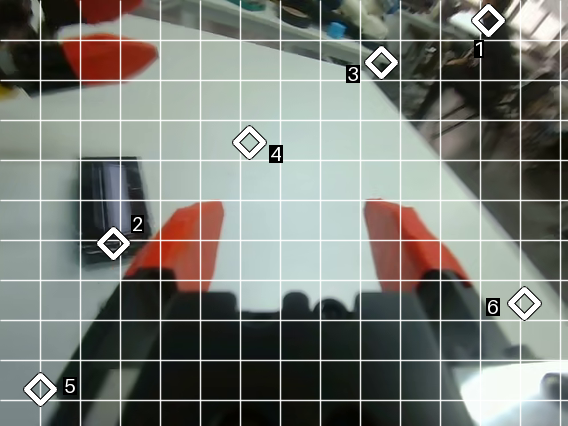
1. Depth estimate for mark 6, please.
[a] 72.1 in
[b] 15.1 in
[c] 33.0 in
[b]
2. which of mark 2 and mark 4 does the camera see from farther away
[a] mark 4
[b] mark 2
[a]
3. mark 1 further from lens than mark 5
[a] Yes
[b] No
[a]
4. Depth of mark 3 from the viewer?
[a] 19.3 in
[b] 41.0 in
[b]
